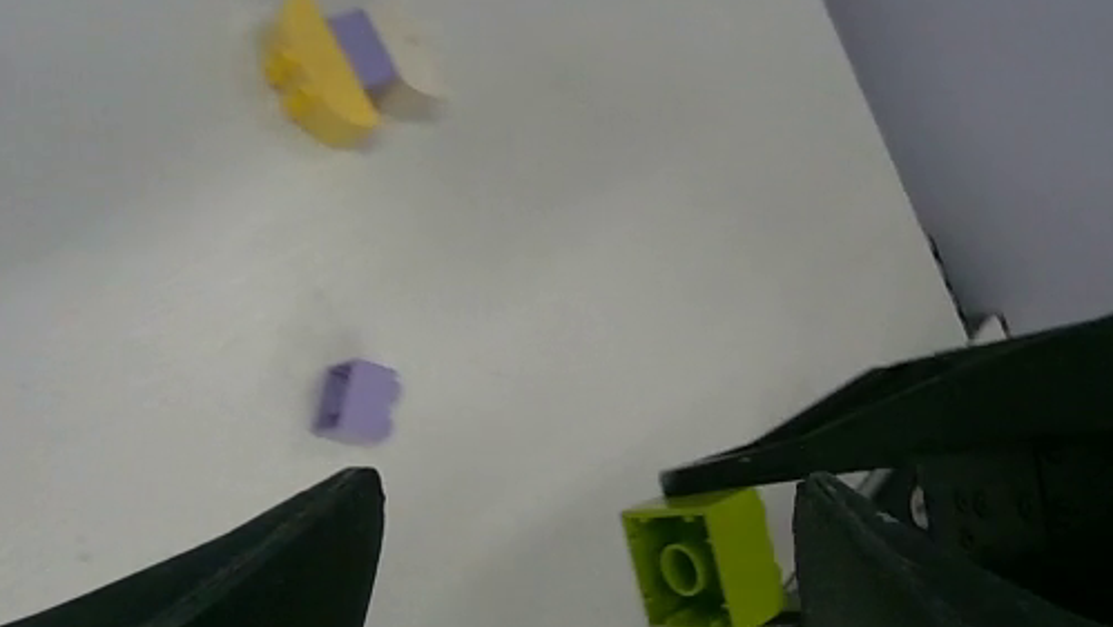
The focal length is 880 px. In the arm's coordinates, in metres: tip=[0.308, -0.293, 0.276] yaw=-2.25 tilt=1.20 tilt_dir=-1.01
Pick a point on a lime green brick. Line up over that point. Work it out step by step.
Lime green brick: at (703, 558)
Spot straight below the gripper: (188, 525)
Offset right in the image ≈ 0.058 m
Offset up in the image ≈ -0.012 m
Image right, in the arm's axes = (cos(yaw), sin(yaw)) = (cos(-2.25), sin(-2.25)) = (-0.628, -0.778)
Image up, in the arm's axes = (-sin(yaw), cos(yaw)) = (0.778, -0.628)
Move = offset right · image right + offset up · image up = 0.058 · (-0.628, -0.778) + (-0.012) · (0.778, -0.628) = (-0.046, -0.038) m
Goal = tip + move = (0.308, -0.293) + (-0.046, -0.038) = (0.262, -0.331) m
Distance to move = √((-0.046)² + (-0.038)²) = 0.060 m
Lined up already (within 0.02 m)? 0.060 ≥ 0.02, so no
